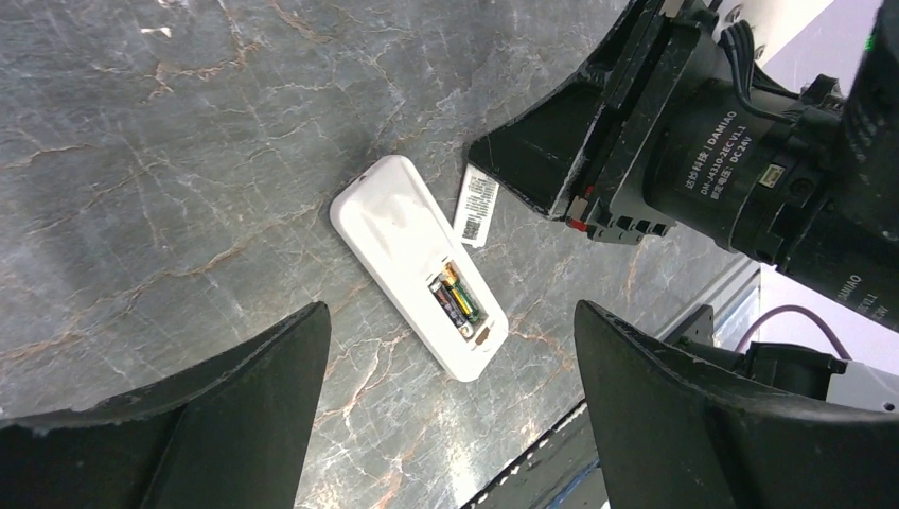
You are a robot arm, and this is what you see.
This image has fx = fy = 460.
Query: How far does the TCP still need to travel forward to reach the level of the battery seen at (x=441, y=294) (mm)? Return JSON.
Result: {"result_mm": 56}
